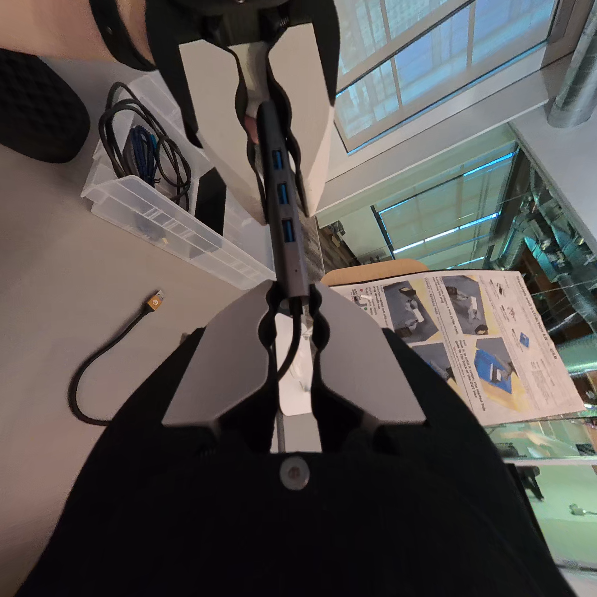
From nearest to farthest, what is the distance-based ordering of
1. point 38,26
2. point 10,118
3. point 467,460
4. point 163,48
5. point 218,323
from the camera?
point 467,460, point 218,323, point 163,48, point 38,26, point 10,118

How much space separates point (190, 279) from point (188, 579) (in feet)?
1.324

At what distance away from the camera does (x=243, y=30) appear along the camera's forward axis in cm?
13.2

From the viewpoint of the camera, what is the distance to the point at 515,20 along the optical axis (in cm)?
225.4

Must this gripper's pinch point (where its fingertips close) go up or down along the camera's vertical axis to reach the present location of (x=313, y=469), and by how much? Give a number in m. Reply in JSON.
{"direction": "down", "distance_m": 0.042}

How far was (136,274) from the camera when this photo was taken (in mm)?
327

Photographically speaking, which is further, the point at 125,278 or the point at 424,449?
the point at 125,278

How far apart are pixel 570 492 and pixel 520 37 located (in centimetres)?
605.7

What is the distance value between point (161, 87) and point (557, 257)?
4755mm

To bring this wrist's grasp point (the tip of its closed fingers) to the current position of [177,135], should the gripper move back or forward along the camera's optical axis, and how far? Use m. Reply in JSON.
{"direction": "forward", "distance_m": 0.264}

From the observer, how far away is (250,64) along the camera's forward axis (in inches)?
5.78

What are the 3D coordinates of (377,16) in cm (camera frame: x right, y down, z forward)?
(66.5, -238.8, 212.2)

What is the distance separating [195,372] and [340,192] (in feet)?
12.084

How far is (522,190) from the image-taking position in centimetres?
385.5

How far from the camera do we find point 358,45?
2.285 metres

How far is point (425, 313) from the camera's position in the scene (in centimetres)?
48.4

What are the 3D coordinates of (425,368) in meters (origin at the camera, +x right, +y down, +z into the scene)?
(0.040, 0.022, 0.078)

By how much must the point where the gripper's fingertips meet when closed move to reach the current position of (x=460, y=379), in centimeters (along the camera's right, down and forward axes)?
(28.1, 14.7, 28.8)

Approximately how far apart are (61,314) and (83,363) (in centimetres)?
5.3

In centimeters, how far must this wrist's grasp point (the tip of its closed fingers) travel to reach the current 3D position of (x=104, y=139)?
28.3

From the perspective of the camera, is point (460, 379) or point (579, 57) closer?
point (460, 379)

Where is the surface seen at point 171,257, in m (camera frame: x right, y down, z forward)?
(-0.194, -0.062, 0.383)

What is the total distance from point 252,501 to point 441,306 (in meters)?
0.525

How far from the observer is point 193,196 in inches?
17.74

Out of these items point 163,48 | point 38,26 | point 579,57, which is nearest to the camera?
point 163,48

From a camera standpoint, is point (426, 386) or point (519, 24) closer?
point (426, 386)

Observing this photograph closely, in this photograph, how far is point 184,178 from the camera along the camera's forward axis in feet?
1.484
